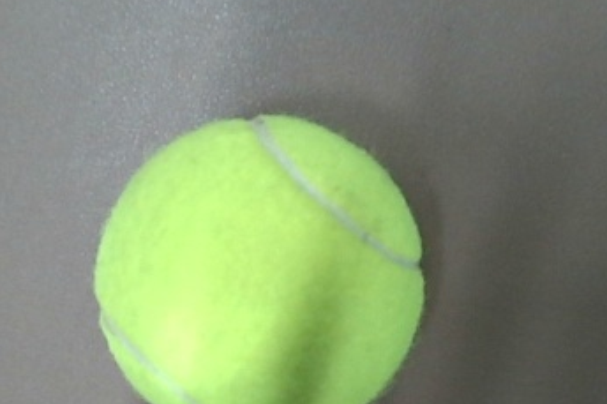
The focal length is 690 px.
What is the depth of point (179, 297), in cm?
11.1
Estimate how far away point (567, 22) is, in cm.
14.4
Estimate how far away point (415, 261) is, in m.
0.122
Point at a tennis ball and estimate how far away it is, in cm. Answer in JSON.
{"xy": [262, 279], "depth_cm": 10.7}
